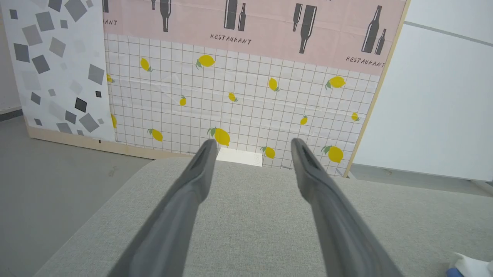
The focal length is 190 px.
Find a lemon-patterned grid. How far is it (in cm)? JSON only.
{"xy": [259, 114], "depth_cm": 93.5}
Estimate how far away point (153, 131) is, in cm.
100.6
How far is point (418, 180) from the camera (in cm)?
121.5
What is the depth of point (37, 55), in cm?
88.2
